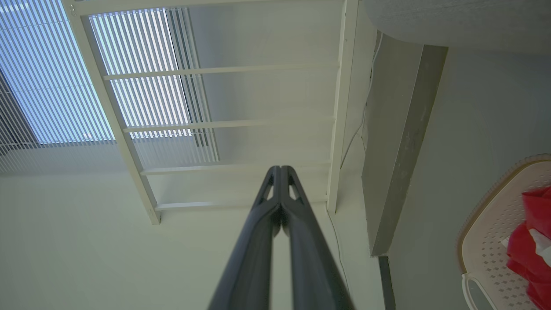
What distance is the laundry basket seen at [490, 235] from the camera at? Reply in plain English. It's 0.384m away.
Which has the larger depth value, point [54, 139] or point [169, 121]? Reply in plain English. I'd go with point [54, 139].
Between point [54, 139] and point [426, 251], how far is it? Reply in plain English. Around 1.793m.
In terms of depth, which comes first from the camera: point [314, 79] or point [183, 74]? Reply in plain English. Point [183, 74] is closest.
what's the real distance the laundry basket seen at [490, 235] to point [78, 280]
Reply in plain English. Straight line: 1.491m.
